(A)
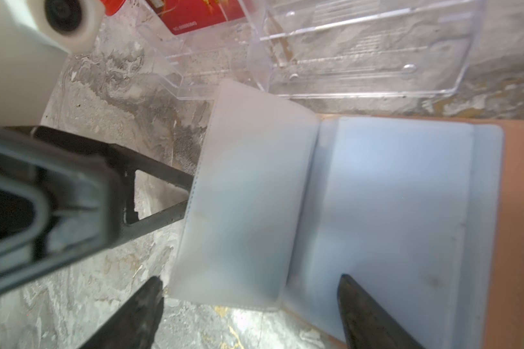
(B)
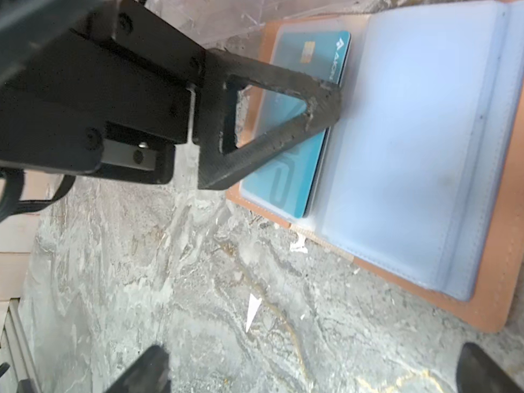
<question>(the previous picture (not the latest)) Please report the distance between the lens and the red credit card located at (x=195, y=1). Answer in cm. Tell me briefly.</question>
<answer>15.1 cm, roughly.</answer>
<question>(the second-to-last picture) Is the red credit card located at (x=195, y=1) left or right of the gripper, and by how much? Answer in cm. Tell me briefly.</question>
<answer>It's 4.1 cm left.</answer>
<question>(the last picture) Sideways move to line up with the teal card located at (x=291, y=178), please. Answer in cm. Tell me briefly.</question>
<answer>It's 1.3 cm left.</answer>
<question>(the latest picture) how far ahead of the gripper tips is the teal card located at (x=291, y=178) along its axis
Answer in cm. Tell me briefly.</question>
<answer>The teal card located at (x=291, y=178) is 9.6 cm ahead.</answer>
